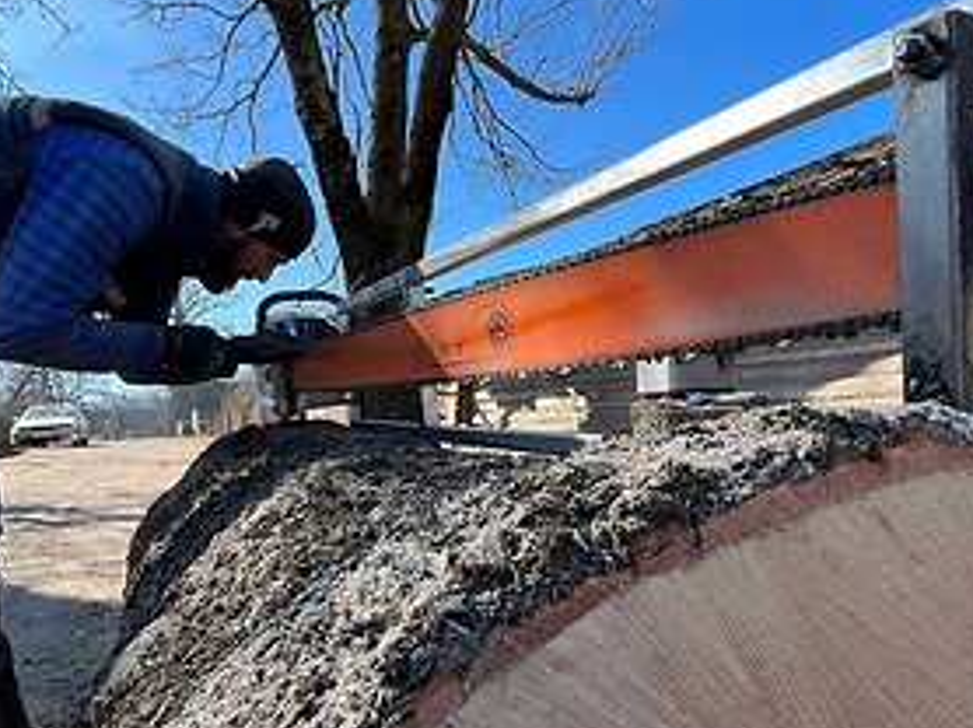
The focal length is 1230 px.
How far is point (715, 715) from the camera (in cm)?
80.0
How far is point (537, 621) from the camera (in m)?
0.785
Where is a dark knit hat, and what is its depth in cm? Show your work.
Location: (271, 204)
Edges: (229, 169), (313, 239)
Size in pixels = sqrt((313 - 229)^2 + (239 - 169)^2) = 109 px
Actual size: about 19.2 cm
Distance from the camera = focal length * actual size / size in pixels = 1230 * 19.2 / 109 = 216.7 cm
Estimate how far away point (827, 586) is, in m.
0.840
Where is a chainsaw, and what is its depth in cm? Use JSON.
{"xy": [852, 250], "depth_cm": 118.6}
